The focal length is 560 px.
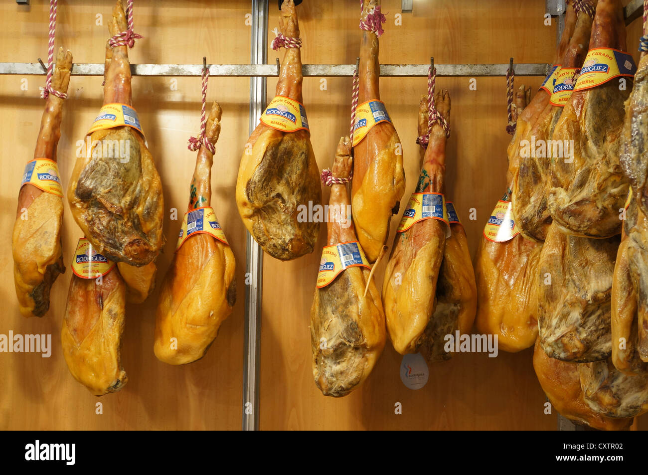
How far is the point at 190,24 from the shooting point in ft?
9.59

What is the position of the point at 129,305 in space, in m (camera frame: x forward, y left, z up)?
(2.82, 0.98, -0.35)

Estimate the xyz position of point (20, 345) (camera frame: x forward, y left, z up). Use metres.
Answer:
(2.81, 1.53, -0.54)

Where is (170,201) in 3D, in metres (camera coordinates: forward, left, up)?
(2.85, 0.78, 0.19)

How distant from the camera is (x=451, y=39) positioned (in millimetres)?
2881

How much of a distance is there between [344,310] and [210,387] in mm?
962

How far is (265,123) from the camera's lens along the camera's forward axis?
7.93ft

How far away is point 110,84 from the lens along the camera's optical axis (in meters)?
2.56

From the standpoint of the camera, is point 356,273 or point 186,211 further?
point 186,211

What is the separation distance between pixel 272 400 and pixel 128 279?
3.03ft

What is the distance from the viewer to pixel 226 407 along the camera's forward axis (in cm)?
280

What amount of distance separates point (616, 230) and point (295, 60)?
4.99 feet

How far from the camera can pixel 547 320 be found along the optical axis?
1.97 meters

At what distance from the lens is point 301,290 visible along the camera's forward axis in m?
2.81

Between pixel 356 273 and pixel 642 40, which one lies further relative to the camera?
pixel 356 273

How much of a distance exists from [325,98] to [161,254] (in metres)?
1.15

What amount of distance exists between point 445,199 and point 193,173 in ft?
4.01

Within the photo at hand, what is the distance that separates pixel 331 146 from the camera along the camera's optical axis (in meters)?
2.85

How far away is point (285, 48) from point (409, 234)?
1.17 metres
